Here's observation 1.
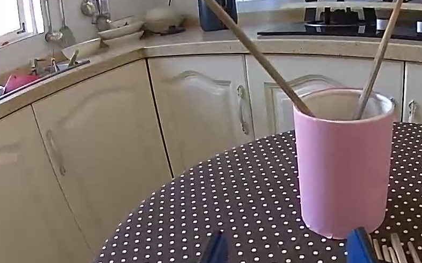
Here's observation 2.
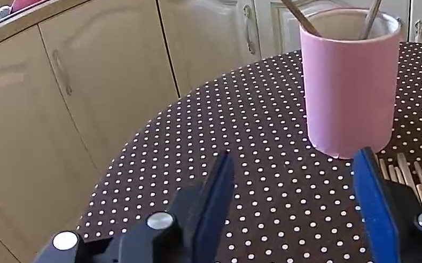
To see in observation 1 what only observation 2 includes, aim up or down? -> down
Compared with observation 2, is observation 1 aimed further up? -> yes
